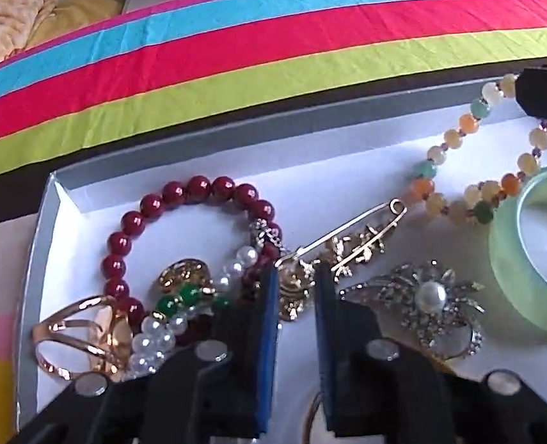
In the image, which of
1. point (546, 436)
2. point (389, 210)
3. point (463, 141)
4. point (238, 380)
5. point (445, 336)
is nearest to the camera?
point (546, 436)

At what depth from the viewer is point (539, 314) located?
0.404 ft

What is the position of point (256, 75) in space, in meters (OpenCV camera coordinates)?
(-0.012, -0.095, 0.245)

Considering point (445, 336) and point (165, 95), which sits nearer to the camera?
point (445, 336)

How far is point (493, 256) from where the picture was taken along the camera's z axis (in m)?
0.139

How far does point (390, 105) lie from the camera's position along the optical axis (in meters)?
0.174

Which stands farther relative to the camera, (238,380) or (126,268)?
(126,268)

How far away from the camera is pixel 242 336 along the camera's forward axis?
0.089 m

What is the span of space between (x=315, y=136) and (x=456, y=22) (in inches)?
7.82

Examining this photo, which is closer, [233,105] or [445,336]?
[445,336]

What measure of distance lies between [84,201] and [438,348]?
0.169m

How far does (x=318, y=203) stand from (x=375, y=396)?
0.113m

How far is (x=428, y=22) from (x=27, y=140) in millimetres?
321

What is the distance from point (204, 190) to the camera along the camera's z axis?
0.587 feet

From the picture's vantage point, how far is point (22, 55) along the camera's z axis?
0.328m

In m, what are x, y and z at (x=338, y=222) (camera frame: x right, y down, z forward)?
(0.028, 0.000, 0.169)

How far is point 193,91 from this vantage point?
243 mm

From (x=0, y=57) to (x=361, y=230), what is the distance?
799 millimetres

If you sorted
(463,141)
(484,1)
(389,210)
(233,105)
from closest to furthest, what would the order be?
(389,210) → (463,141) → (233,105) → (484,1)

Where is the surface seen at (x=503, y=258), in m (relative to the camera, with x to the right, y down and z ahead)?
(0.088, 0.016, 0.134)

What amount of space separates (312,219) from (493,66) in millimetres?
182

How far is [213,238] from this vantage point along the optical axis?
0.173 meters

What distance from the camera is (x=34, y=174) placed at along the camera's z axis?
0.712ft
